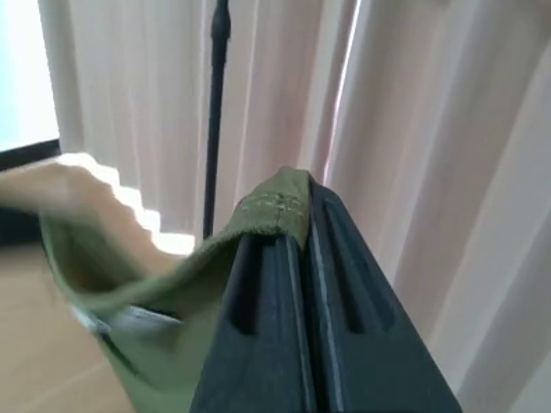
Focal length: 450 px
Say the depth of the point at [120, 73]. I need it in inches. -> Roughly 46.3 inches.
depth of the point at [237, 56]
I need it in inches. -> Around 36.8 inches.
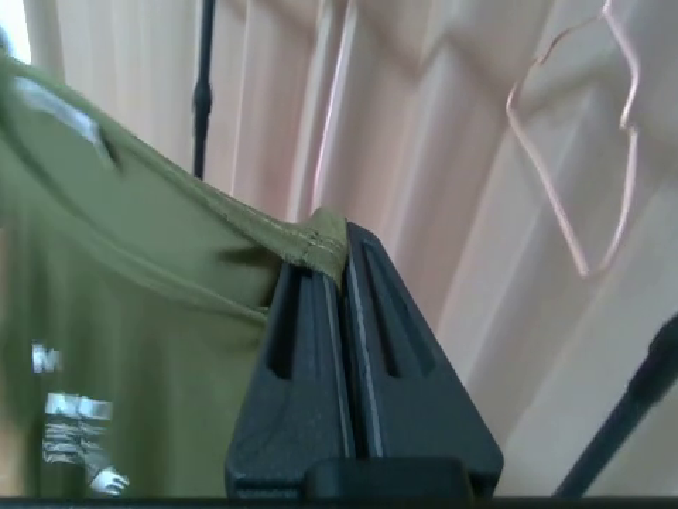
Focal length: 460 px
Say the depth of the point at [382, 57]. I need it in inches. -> Roughly 25.9 inches.
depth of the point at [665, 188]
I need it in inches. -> Around 21.8 inches.
